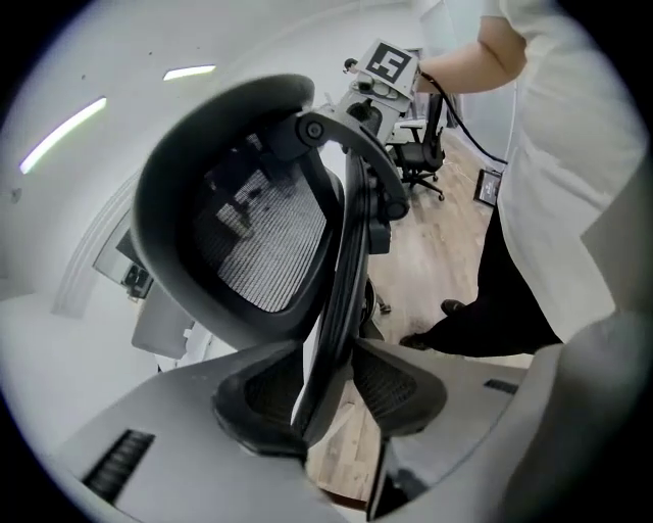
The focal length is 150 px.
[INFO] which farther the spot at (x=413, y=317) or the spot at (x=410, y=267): spot at (x=410, y=267)
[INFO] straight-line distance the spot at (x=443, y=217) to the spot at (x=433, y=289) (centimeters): 83
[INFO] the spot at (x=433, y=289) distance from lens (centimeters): 106
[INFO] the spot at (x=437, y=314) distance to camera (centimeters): 96
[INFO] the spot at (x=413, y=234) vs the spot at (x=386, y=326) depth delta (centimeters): 31
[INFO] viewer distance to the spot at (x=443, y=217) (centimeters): 135
